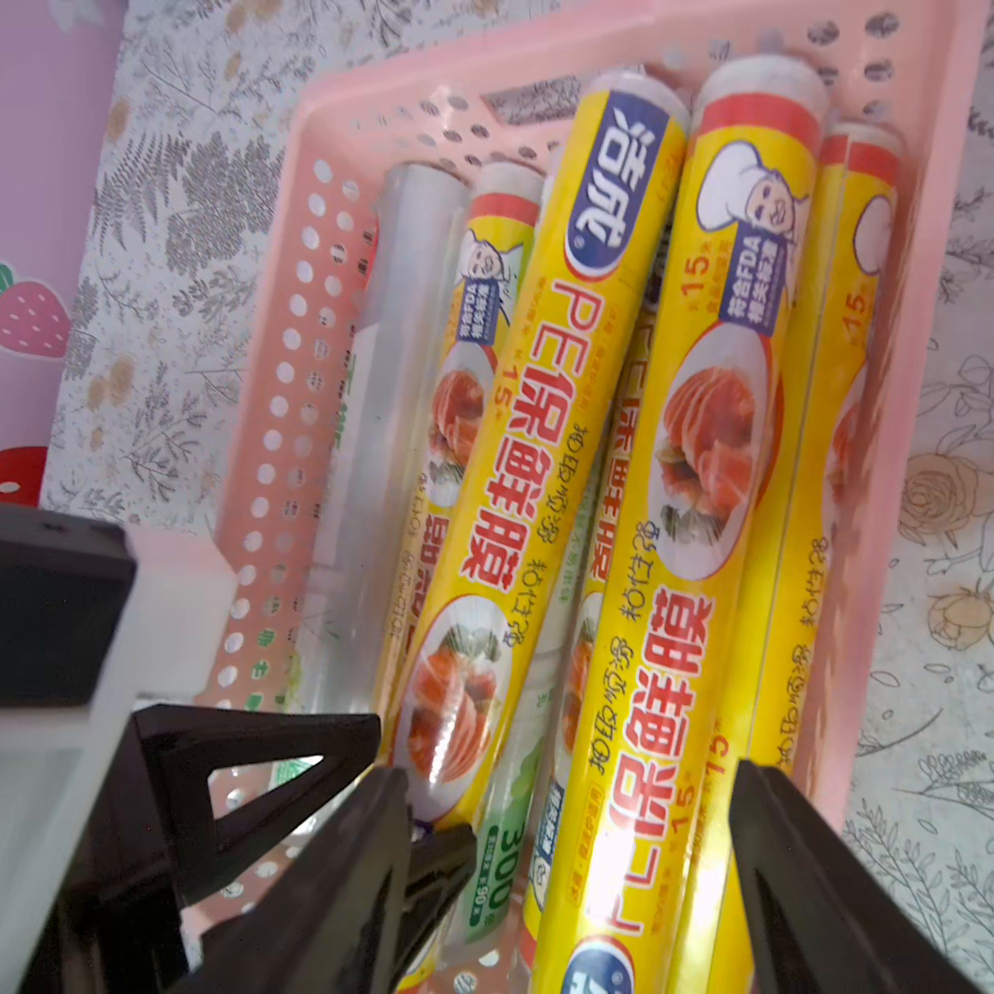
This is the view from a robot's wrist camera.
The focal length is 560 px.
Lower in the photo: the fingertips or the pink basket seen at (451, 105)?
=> In the photo, the fingertips appear lower than the pink basket seen at (451, 105).
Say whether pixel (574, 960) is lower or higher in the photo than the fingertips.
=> In the photo, pixel (574, 960) appears lower than the fingertips.
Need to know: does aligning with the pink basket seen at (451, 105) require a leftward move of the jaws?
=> yes
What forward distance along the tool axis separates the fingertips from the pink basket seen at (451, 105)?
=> 200 mm ahead.
